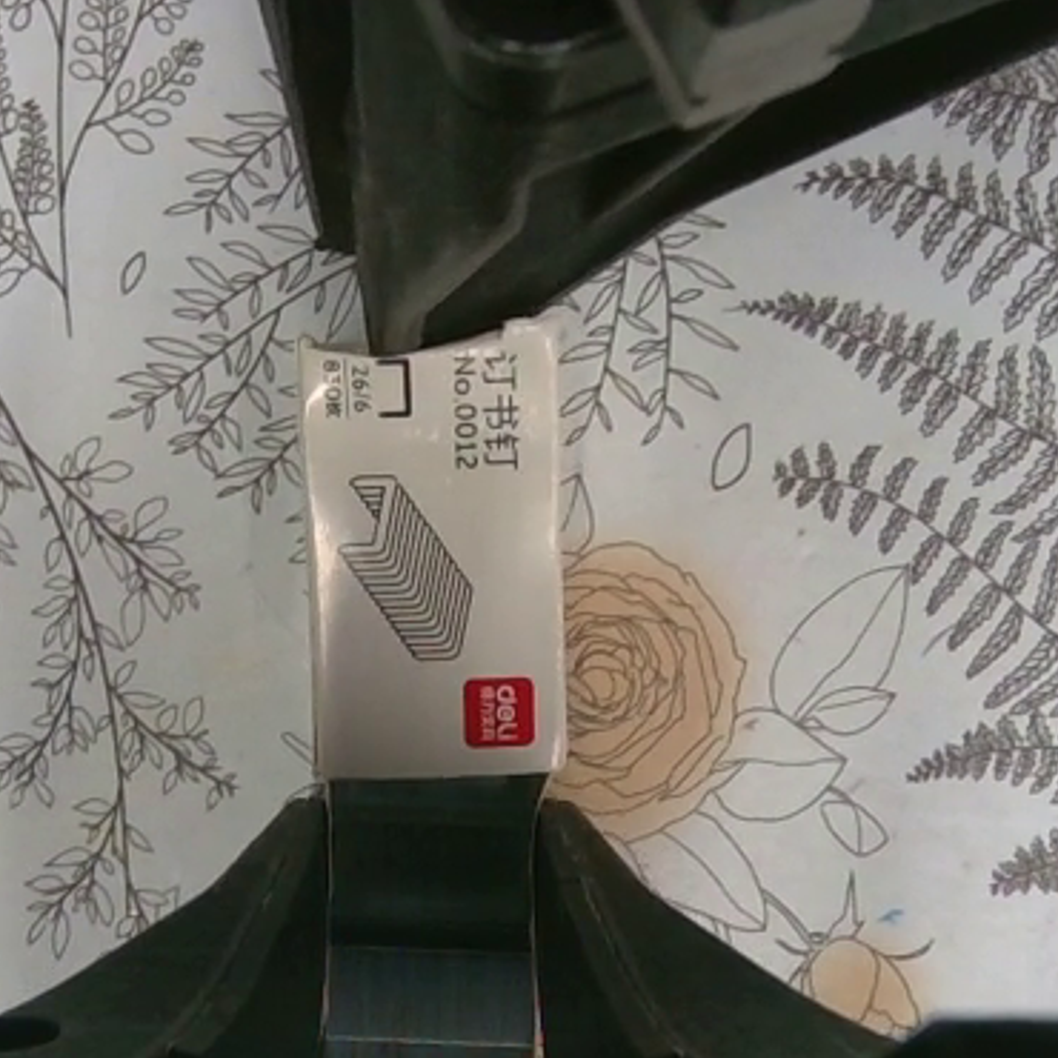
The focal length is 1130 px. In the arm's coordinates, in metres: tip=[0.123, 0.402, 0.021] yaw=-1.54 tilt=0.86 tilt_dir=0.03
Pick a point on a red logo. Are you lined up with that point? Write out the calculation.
Red logo: at (496, 704)
Spot straight below the gripper: (433, 825)
Offset right in the picture ≈ 0.009 m
Offset up in the picture ≈ 0.017 m
Picture right, in the arm's axes = (cos(yaw), sin(yaw)) = (cos(-1.54), sin(-1.54)) = (0.031, -1.000)
Picture up, in the arm's axes = (-sin(yaw), cos(yaw)) = (1.000, 0.031)
Move = offset right × picture right + offset up × picture up = 0.009 × (0.031, -1.000) + 0.017 × (1.000, 0.031) = (0.017, -0.008) m
New position = tip + move = (0.123, 0.402) + (0.017, -0.008) = (0.140, 0.394) m
Length of the move = √(0.017² + (-0.008)²) = 0.019 m
Lined up (within 0.02 m)? 0.019 < 0.02, so yes
